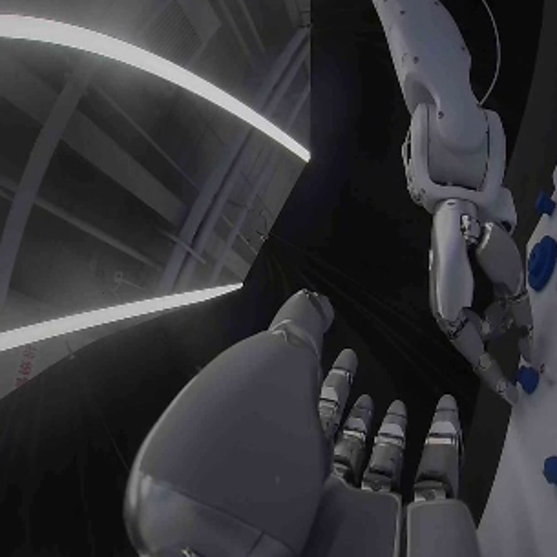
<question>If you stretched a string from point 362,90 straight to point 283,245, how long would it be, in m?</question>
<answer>0.882 metres</answer>
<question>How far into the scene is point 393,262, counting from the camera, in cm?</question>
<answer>118.8 centimetres</answer>
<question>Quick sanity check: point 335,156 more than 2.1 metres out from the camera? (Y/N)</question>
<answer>N</answer>
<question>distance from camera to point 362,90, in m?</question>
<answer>1.246 metres</answer>
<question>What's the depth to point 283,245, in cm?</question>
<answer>155.8 centimetres</answer>
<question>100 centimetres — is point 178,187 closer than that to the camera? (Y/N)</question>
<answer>N</answer>
